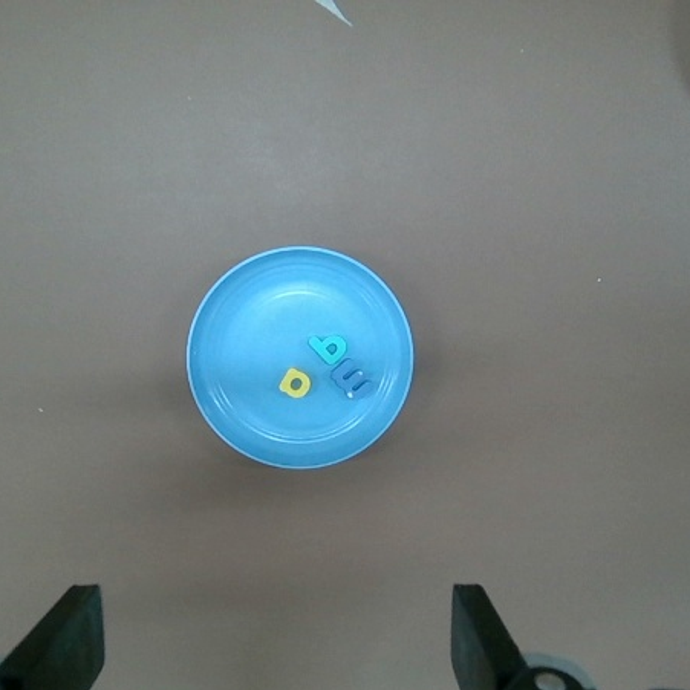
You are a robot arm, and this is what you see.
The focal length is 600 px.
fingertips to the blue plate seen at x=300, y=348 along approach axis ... 38 centimetres
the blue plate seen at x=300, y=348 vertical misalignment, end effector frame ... 5 centimetres up
